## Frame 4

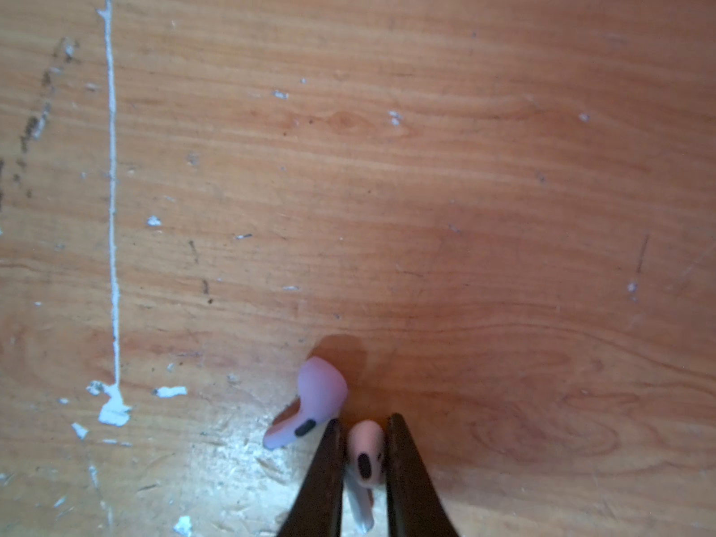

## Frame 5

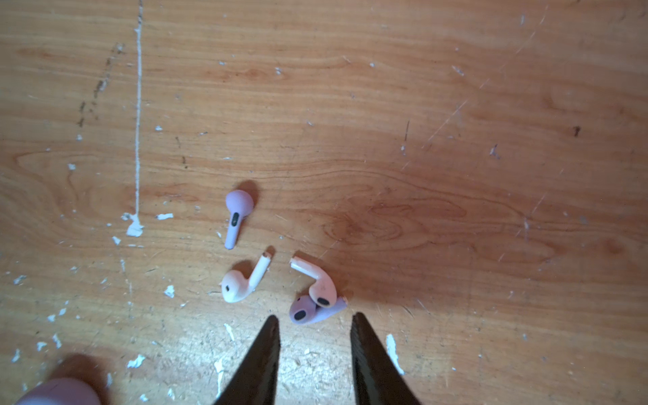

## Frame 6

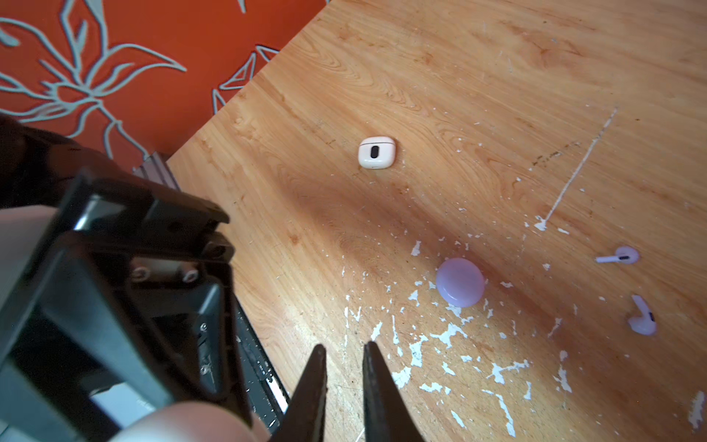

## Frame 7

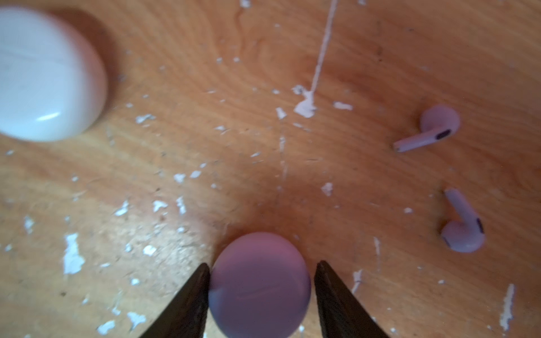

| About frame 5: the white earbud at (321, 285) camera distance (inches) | 5.1 |
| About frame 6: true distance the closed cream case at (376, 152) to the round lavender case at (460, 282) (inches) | 7.5 |
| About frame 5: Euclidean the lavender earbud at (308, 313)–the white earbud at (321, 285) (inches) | 0.6 |
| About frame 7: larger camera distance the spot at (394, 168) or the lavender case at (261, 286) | spot at (394, 168) |
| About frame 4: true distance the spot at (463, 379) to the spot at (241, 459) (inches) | 3.1 |
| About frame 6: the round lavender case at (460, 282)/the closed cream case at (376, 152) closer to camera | round lavender case |
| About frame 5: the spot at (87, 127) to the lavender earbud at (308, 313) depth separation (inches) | 1.1 |
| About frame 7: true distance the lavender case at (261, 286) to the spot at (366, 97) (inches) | 4.1 |
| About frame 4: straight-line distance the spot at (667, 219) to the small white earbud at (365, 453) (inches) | 4.5 |
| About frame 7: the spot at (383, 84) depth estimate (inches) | 4.2 |
